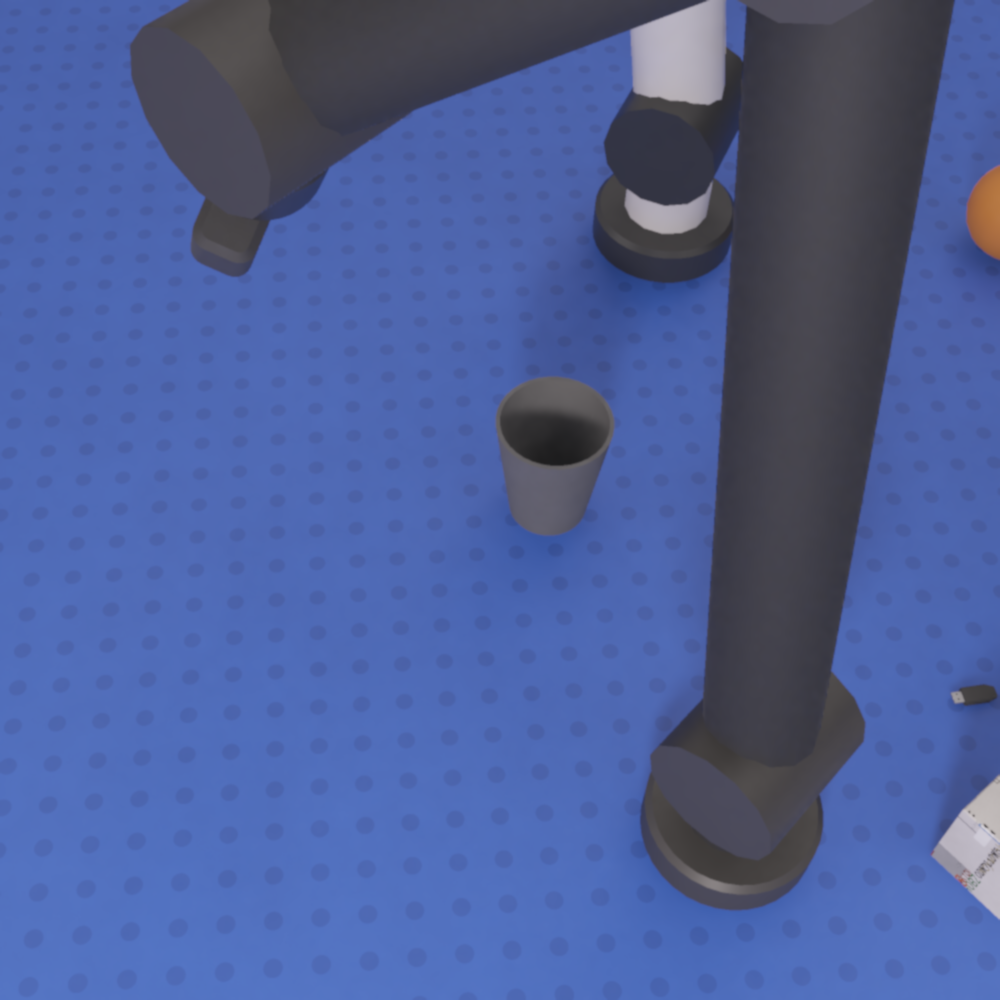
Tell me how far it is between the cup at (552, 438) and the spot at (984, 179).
17.2 inches
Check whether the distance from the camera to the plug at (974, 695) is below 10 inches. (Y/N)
N
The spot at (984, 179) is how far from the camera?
44.8 inches
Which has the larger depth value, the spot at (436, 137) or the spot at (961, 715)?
The spot at (436, 137)
